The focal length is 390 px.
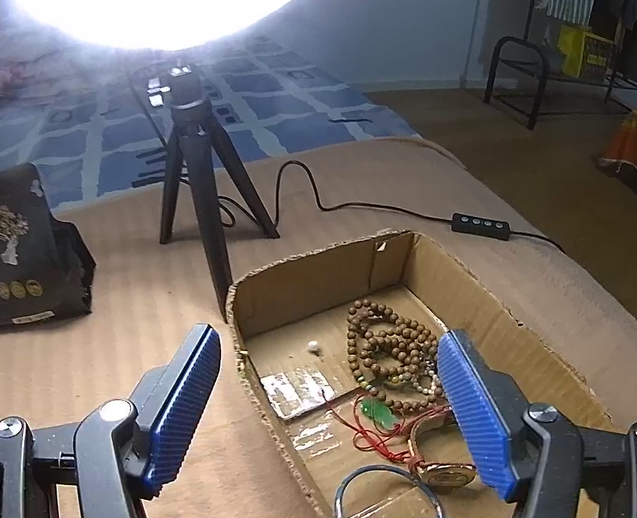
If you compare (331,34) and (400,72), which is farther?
(400,72)

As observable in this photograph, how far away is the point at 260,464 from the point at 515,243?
0.35m

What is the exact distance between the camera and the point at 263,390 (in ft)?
0.85

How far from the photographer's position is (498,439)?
0.07 meters

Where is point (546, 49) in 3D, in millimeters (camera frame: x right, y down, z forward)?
(1096, -988, 1452)

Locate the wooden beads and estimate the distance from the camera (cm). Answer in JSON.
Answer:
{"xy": [392, 346], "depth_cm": 28.9}

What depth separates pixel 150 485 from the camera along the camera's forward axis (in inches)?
2.52

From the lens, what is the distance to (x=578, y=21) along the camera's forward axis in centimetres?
139.1

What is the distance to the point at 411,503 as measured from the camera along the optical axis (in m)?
0.21

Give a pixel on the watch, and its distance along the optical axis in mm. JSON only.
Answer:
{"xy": [443, 474], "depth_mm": 202}

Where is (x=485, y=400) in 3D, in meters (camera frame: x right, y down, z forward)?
(0.040, 0.034, 0.084)

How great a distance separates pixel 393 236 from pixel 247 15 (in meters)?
0.20

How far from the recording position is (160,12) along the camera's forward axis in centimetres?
20.5

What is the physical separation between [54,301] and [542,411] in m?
0.35

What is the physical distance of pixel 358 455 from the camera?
0.24 m

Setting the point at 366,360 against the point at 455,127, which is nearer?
the point at 366,360

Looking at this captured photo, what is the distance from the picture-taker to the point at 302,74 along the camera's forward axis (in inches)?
35.55

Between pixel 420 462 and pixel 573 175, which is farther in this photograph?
pixel 573 175

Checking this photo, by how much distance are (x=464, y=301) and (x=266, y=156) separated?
0.38 m
